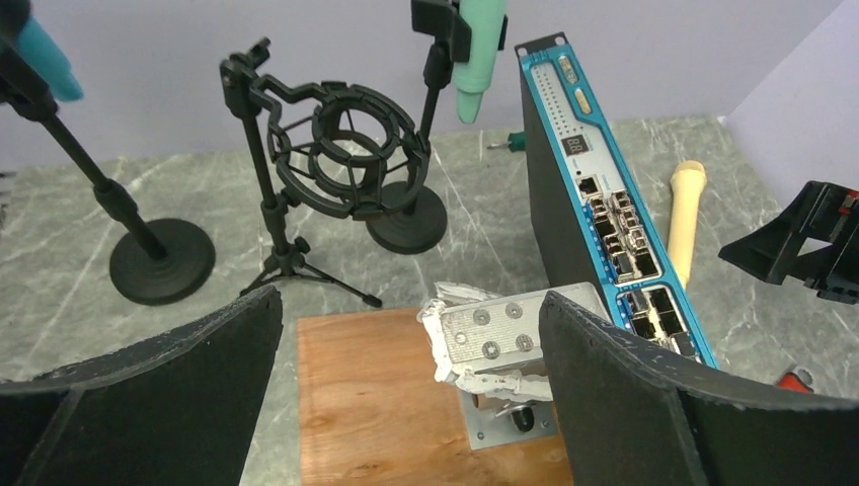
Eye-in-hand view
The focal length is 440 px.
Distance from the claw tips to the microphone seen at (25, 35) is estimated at 32 cm.
